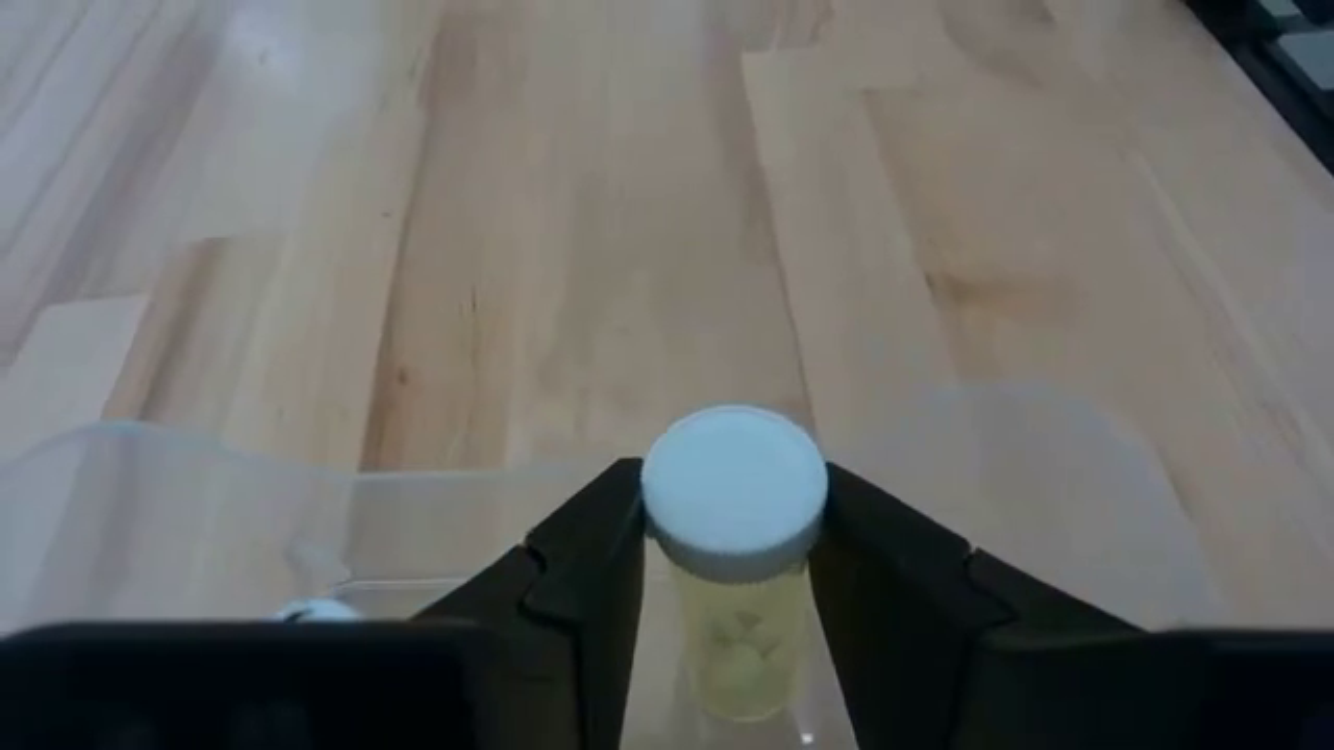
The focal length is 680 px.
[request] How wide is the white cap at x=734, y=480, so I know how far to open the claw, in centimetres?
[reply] Approx. 2.5 centimetres
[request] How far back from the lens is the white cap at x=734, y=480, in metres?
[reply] Approx. 0.096 metres
